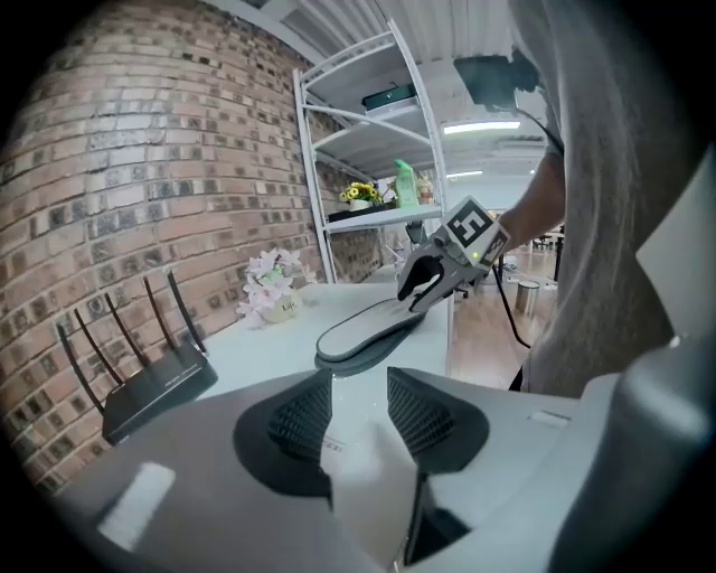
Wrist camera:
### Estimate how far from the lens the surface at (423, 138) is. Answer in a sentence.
I'd say 467 mm.

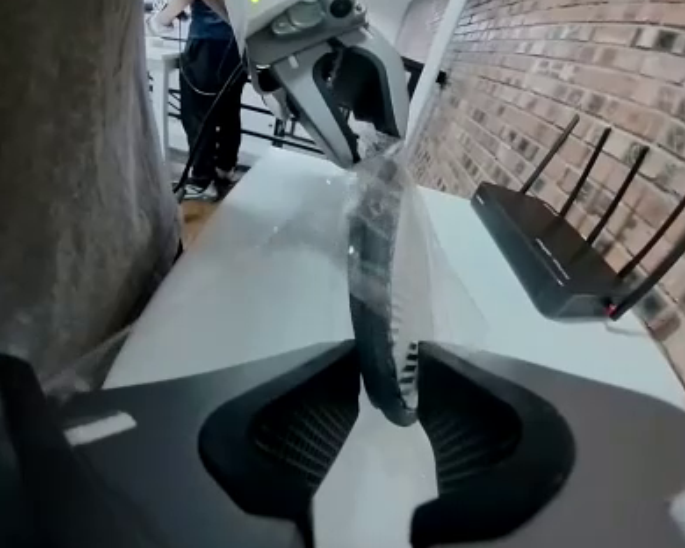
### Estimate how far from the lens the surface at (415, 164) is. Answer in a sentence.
I'd say 1562 mm.

